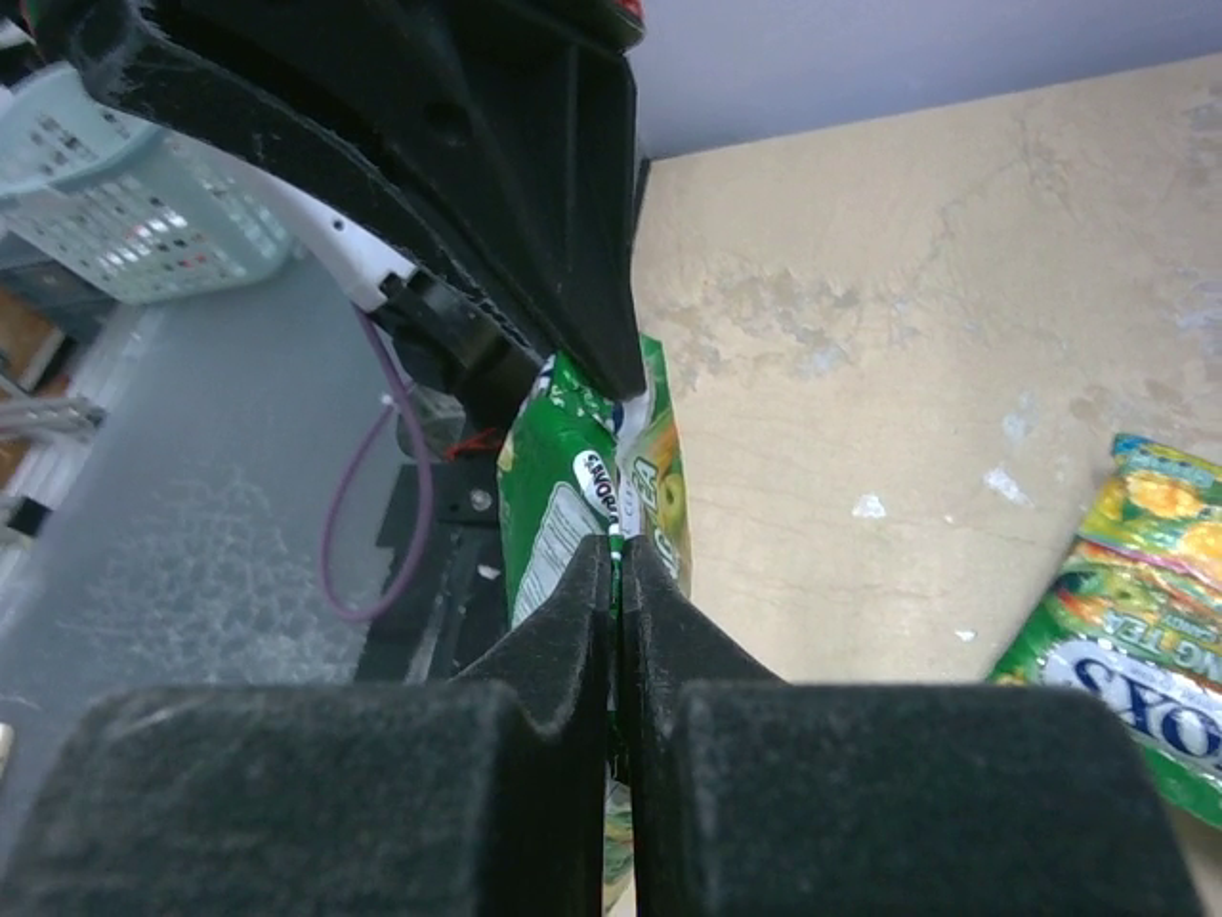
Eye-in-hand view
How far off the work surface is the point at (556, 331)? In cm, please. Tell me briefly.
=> It's 27.7 centimeters up.
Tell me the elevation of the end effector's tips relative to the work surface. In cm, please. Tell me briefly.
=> I'd estimate 26.4 centimeters.
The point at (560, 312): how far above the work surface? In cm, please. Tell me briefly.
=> Its height is 28.1 centimeters.
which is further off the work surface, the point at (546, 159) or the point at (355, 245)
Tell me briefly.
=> It's the point at (546, 159).
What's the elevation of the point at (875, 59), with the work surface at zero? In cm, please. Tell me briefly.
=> Its height is 2.5 centimeters.
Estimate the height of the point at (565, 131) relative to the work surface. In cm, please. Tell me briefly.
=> It's 30.2 centimeters up.
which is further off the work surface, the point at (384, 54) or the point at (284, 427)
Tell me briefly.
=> The point at (384, 54) is higher.
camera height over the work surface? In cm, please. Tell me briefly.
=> It's 39.2 centimeters up.
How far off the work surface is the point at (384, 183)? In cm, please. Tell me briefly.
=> It's 31.7 centimeters up.
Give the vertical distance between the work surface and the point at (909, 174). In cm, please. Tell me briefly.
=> It's 0.0 centimeters up.
